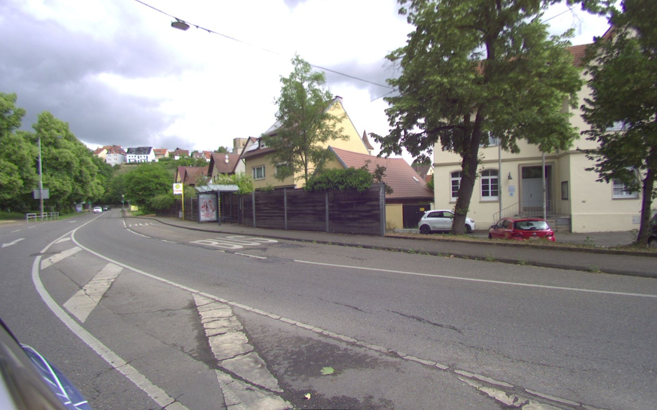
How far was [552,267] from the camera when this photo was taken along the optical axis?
743 cm

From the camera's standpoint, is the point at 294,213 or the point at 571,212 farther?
the point at 571,212

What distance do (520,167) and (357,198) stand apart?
48.0 ft

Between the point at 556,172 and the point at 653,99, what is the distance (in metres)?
15.5

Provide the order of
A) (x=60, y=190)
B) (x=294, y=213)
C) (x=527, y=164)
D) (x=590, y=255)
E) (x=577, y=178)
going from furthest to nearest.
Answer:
(x=60, y=190) → (x=527, y=164) → (x=577, y=178) → (x=294, y=213) → (x=590, y=255)

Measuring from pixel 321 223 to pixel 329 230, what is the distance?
603 millimetres

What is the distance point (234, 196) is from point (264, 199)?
6682 millimetres

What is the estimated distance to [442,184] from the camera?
81.0 ft

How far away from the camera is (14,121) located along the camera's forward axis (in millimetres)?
34918

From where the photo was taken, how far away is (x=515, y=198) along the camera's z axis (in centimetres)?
2288

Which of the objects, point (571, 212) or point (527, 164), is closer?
point (571, 212)

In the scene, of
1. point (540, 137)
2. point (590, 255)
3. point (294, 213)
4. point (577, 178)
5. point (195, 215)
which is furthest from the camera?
point (195, 215)

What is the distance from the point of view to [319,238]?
13.5 metres

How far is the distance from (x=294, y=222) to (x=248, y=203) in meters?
5.11

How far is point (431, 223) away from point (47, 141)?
5410cm

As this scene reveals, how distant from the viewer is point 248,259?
10344 mm

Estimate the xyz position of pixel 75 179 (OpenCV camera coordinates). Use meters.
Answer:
(-42.64, -4.14, 58.66)

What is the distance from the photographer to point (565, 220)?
1987 cm

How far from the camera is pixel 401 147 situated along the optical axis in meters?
16.0

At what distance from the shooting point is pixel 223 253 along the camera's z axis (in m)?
11.8

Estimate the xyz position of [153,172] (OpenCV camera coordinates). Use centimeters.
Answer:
(-2397, -433, 4817)

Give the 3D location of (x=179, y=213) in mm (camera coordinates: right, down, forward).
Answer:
(-14983, 940, 35518)

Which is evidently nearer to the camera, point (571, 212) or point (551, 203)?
point (571, 212)
